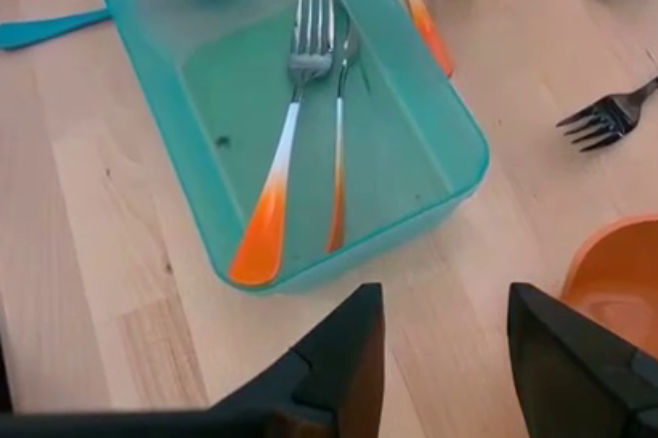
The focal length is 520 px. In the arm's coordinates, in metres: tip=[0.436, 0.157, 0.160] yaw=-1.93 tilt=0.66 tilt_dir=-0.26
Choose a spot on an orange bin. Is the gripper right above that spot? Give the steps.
Orange bin: pixel (641, 281)
Spot straight below the gripper: (444, 357)
Offset right in the image ≈ 0.100 m
Offset up in the image ≈ 0.036 m
Image right, in the arm's axes = (cos(yaw), sin(yaw)) = (cos(-1.93), sin(-1.93)) = (-0.352, -0.936)
Image up, in the arm's axes = (-sin(yaw), cos(yaw)) = (0.936, -0.352)
Move = offset right × image right + offset up × image up = 0.100 × (-0.352, -0.936) + 0.036 × (0.936, -0.352) = (-0.002, -0.106) m
New position = tip + move = (0.436, 0.157) + (-0.002, -0.106) = (0.434, 0.051) m
Distance to move = √((-0.002)² + (-0.106)²) = 0.106 m
Lined up (within 0.02 m)? 0.106 ≥ 0.02, so no
